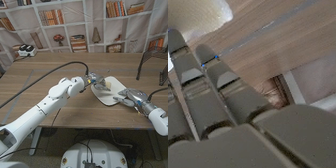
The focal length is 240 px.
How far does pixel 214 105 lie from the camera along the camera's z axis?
4.02 inches

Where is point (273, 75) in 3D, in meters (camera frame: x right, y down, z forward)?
(0.038, -0.017, 0.581)

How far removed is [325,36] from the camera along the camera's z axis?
0.45m

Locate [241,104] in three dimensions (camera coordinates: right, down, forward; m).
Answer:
(-0.005, 0.008, 0.104)

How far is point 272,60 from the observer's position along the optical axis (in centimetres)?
47.4

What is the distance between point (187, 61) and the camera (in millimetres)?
127

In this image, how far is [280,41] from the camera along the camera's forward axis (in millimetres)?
393

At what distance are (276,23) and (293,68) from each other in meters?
0.26

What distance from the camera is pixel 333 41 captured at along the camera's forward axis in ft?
1.60

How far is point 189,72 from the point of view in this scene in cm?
12.1

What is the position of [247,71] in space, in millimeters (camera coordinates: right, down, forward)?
(-11, -22, 481)

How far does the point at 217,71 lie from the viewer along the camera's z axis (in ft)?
0.41

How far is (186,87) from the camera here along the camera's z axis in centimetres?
11.4
